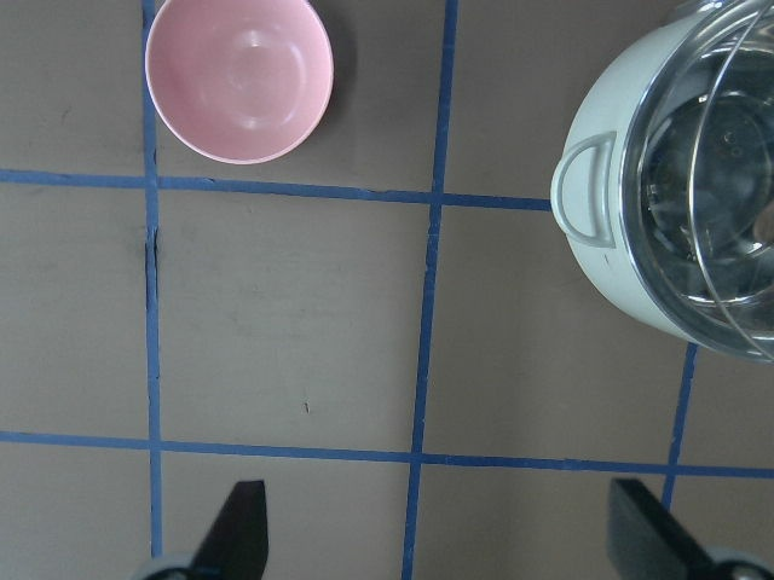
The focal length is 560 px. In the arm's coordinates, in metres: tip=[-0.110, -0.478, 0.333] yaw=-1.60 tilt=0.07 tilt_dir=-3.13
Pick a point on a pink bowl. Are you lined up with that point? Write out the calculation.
Pink bowl: pixel (240, 69)
Spot straight below the gripper: (403, 290)
Gap right in the image: about -0.130 m
Gap up in the image: about 0.182 m
Image right, in the arm's axes = (cos(yaw), sin(yaw)) = (cos(-1.60), sin(-1.60)) = (-0.029, -1.000)
Image up, in the arm's axes = (-sin(yaw), cos(yaw)) = (1.000, -0.029)
Move = gap right * image right + gap up * image up = -0.130 * (-0.029, -1.000) + 0.182 * (1.000, -0.029) = (0.186, 0.125) m
Goal = tip + move = (-0.110, -0.478) + (0.186, 0.125) = (0.076, -0.353) m
Length of the move = sqrt(0.186^2 + 0.125^2) = 0.224 m
Lined up (within 0.02 m)? 0.224 >= 0.02, so no
